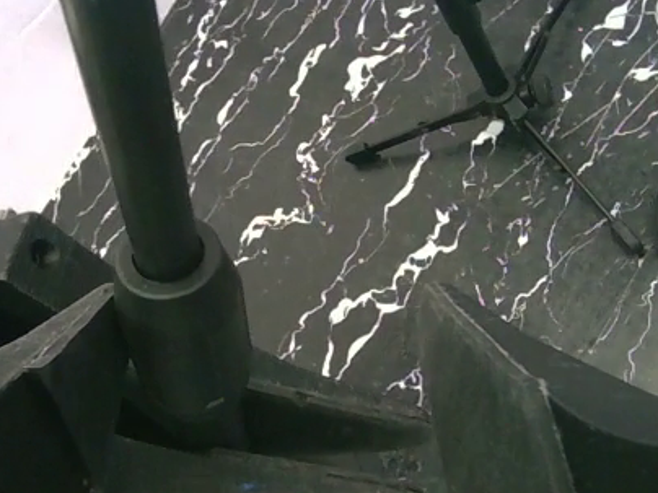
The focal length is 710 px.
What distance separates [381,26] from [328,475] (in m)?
0.461

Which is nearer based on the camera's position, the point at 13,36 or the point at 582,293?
the point at 582,293

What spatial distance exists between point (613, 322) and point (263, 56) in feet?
1.205

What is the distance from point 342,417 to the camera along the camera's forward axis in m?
0.191

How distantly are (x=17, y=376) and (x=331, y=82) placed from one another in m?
0.506

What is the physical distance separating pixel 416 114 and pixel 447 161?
50 mm

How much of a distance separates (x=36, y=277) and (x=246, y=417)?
0.065m

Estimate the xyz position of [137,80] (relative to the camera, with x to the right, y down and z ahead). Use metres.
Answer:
(-0.025, -0.022, 0.089)

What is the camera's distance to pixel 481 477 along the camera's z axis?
0.359 ft

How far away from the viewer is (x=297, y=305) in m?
0.514

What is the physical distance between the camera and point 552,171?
0.463m

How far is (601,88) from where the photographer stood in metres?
0.466

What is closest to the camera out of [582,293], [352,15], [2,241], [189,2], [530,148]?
[2,241]

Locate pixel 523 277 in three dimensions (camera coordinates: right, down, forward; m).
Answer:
(0.120, 0.019, 0.448)

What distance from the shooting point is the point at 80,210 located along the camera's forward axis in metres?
0.660

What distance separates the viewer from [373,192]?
1.699 ft

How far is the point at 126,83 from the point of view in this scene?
0.291 ft

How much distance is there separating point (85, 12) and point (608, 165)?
41.9 centimetres

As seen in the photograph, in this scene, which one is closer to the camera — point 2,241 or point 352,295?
point 2,241

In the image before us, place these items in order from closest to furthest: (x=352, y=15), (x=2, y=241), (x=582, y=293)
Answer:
(x=2, y=241) < (x=582, y=293) < (x=352, y=15)

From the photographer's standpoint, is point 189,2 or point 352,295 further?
point 189,2

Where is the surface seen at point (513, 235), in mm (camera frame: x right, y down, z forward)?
(117, -8, 460)

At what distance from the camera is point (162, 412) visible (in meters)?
0.148
